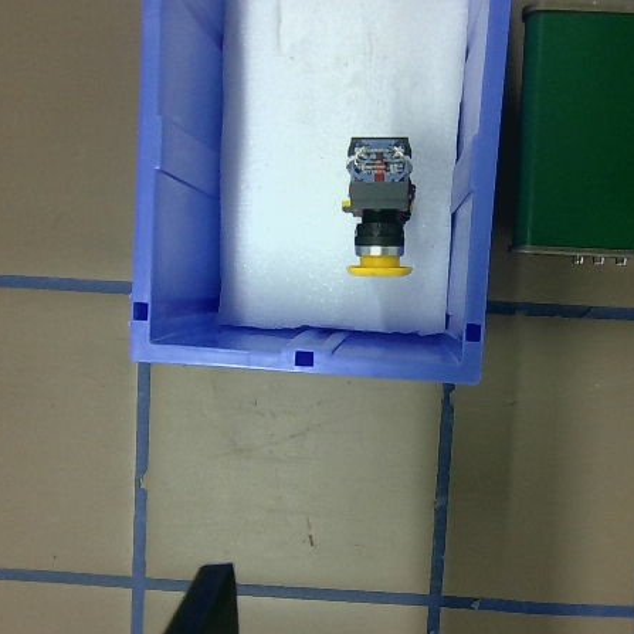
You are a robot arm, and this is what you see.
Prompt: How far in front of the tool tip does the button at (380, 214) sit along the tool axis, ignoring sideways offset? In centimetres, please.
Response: 22.4

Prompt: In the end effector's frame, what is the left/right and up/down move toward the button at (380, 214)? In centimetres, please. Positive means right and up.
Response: [-1.4, 10.5]

